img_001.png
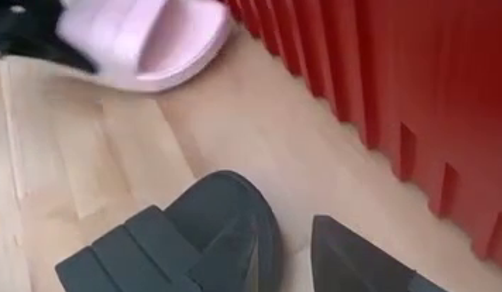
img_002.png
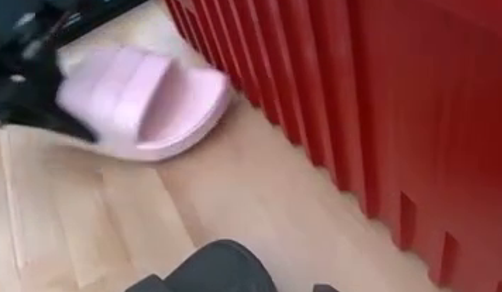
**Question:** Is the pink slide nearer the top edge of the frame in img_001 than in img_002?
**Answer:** yes

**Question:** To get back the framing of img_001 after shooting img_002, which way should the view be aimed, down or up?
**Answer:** down

